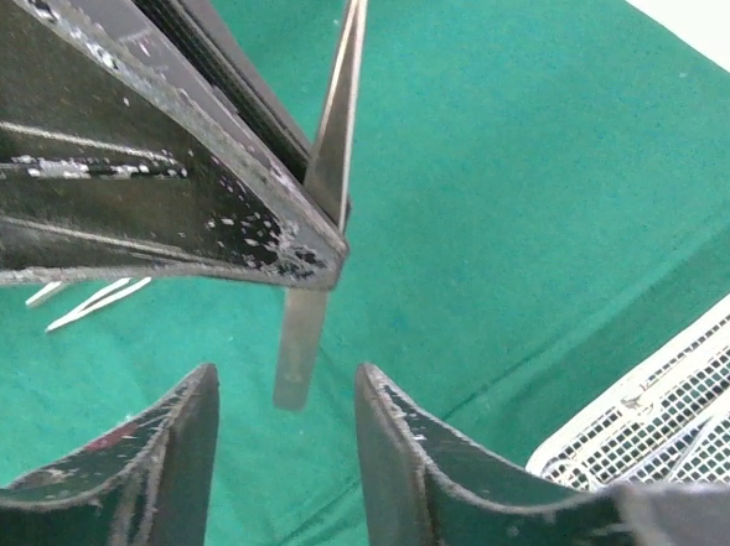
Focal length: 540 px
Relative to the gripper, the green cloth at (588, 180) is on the right.
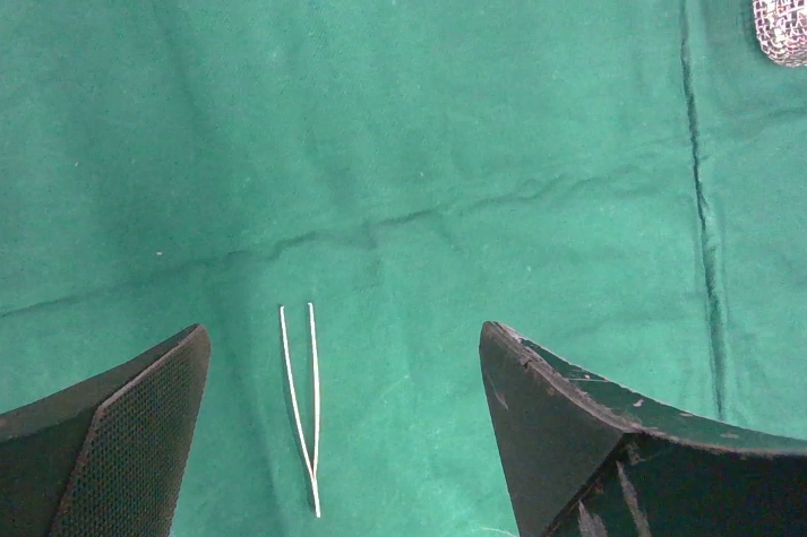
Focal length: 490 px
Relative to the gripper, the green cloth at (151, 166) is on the left.
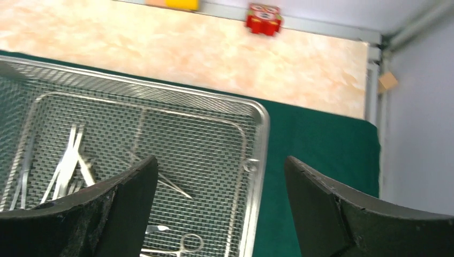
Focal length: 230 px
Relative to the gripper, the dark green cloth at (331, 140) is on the right.
